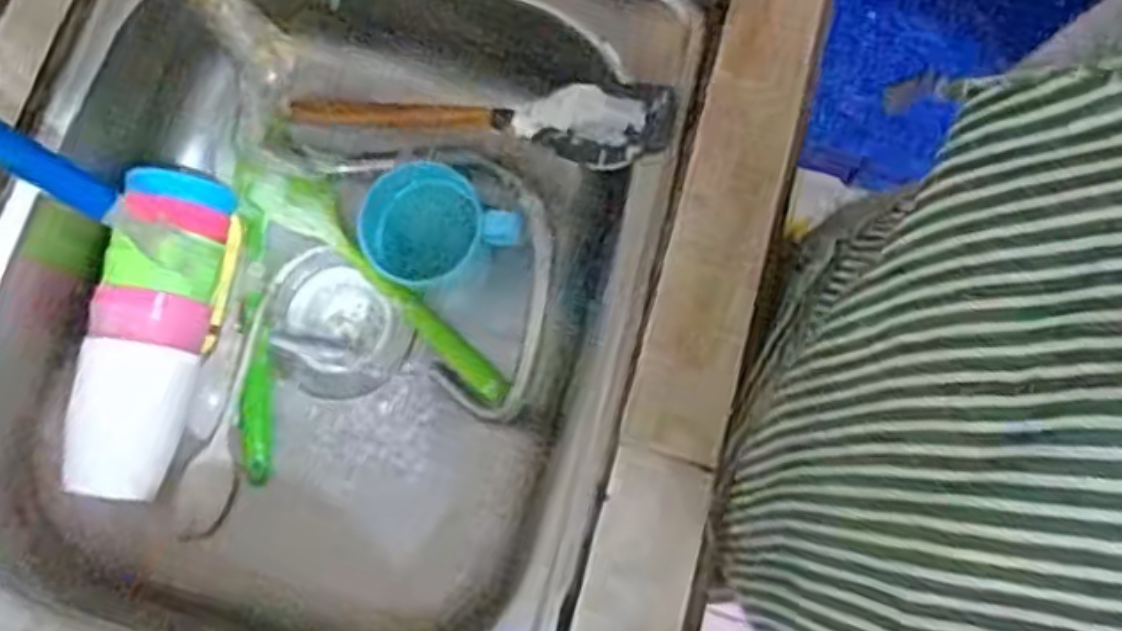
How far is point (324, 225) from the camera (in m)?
0.750
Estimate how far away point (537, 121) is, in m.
0.698
